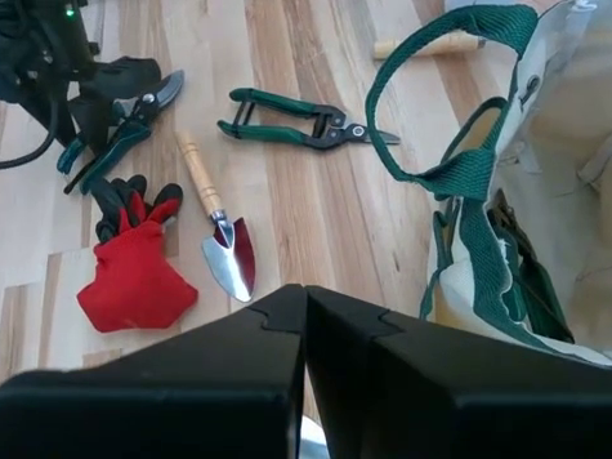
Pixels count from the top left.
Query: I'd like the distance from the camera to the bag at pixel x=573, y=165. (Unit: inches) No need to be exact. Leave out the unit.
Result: 13
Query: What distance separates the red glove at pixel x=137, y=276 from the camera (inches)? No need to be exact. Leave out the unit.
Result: 12
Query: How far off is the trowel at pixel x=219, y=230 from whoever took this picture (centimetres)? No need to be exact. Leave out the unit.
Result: 36
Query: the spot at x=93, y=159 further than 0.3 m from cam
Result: Yep
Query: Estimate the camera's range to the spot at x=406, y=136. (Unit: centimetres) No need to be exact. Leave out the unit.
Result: 38
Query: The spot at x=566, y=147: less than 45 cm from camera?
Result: Yep
